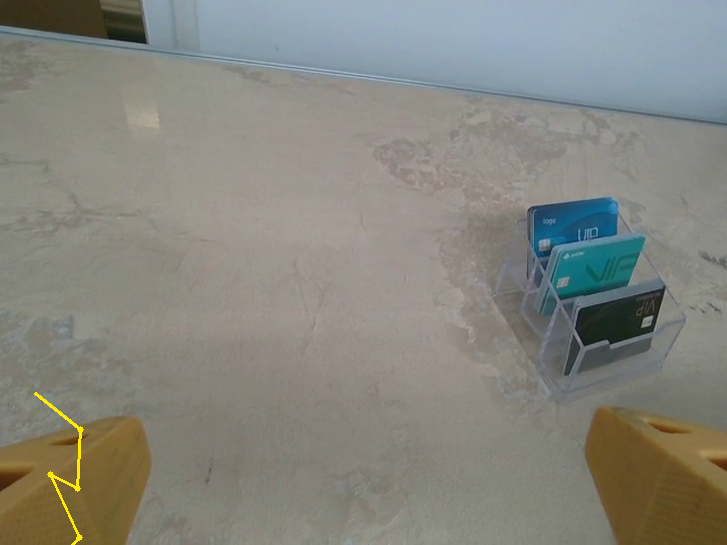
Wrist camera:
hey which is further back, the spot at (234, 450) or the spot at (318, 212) the spot at (318, 212)
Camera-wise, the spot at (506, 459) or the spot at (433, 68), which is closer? the spot at (506, 459)
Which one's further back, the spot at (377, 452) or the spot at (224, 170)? the spot at (224, 170)
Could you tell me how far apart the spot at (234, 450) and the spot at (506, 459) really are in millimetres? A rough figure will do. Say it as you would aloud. one hundred sixty-four millimetres
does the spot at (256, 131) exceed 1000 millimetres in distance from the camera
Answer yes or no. no
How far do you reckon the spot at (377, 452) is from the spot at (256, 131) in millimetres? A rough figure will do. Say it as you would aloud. three hundred twenty-one millimetres
